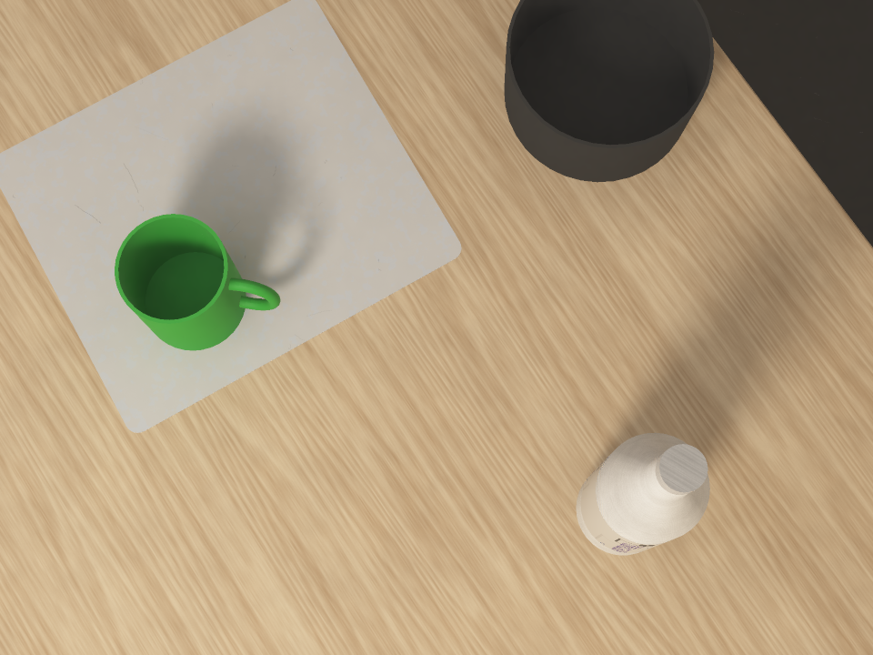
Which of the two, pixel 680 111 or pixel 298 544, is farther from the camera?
pixel 680 111

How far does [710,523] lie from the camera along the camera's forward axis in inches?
45.63

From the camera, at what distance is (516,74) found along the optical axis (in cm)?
123.8

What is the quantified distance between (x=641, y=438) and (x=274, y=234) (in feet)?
1.309

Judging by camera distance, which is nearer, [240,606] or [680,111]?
[240,606]

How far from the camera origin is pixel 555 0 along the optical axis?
1.216 meters

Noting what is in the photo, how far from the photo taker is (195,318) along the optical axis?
42.93 inches

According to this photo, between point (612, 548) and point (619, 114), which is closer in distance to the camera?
point (612, 548)

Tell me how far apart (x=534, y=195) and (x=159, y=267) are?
0.329m

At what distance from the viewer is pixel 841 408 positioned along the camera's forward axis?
117.9 centimetres

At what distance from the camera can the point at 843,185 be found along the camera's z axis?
2.075 meters

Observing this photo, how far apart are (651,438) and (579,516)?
0.186 m

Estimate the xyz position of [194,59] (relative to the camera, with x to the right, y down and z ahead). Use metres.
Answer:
(-0.215, -0.238, 1.245)

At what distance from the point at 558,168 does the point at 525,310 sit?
0.127 meters

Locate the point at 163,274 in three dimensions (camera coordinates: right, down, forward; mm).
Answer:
(-234, -46, 1200)

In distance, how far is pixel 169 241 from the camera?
1.162 m

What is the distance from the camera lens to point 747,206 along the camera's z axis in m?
1.216
